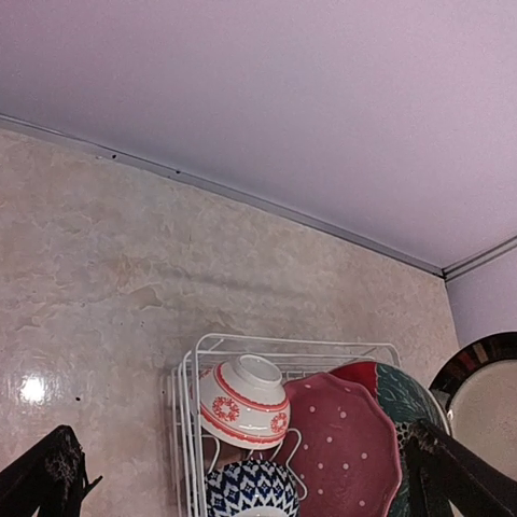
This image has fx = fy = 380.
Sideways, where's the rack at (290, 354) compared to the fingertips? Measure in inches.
2.4 to the right
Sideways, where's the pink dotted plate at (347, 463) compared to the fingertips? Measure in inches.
4.4 to the right
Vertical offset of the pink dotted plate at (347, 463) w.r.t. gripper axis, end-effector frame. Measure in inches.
9.8 down
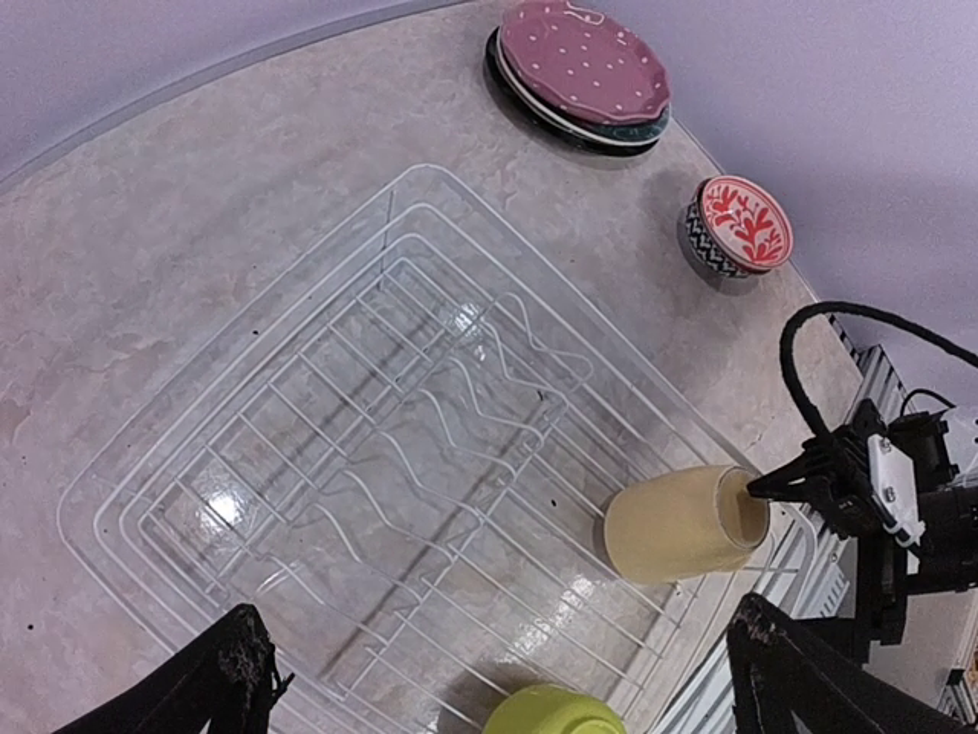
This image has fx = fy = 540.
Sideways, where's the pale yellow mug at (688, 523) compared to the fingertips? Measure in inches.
4.8 to the right
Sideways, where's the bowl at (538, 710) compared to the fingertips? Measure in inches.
1.2 to the right
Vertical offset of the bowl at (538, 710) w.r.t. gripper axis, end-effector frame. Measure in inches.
9.3 down
